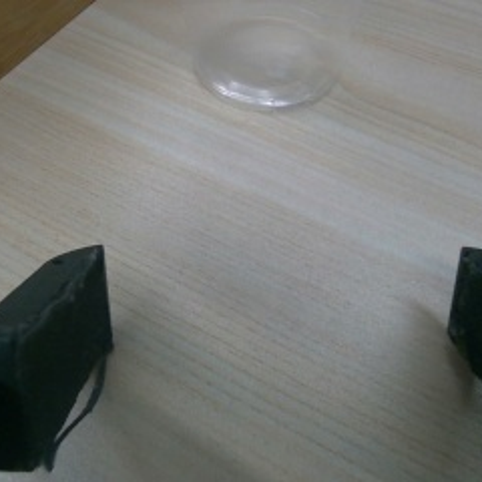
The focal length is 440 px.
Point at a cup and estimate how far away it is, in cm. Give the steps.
Location: (268, 43)
Edge pixels: (193, 55), (340, 55)
Apparent size = 340 - 193 = 147 px
Actual size ~ 5.0 cm
Depth = focal length * actual size / apparent size = 440 * 5.0 / 147 = 15.0 cm
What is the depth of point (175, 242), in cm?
11.3
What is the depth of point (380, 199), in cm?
11.8
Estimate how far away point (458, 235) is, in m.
0.113
